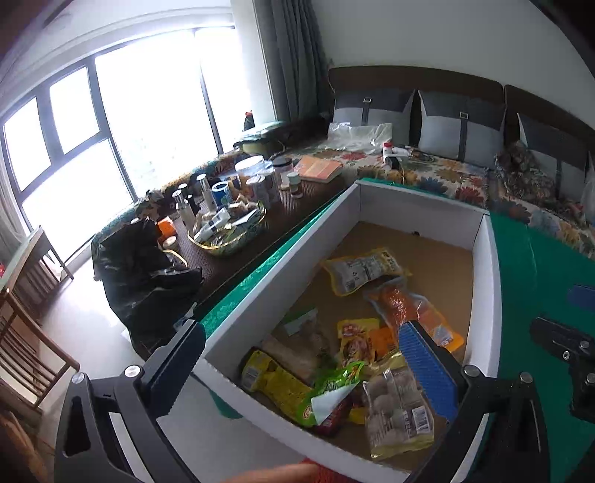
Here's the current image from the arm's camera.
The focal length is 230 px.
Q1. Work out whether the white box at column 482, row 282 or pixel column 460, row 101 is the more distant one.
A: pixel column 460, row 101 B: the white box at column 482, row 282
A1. A

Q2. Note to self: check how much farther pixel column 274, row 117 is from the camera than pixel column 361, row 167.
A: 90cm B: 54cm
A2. B

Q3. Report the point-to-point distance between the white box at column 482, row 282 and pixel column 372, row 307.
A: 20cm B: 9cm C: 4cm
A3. A

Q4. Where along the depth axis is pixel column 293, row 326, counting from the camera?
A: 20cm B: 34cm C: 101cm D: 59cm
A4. B

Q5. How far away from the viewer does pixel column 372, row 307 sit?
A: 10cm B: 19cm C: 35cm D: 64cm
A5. C

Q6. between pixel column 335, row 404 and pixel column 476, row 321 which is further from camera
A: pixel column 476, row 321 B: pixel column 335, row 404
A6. A

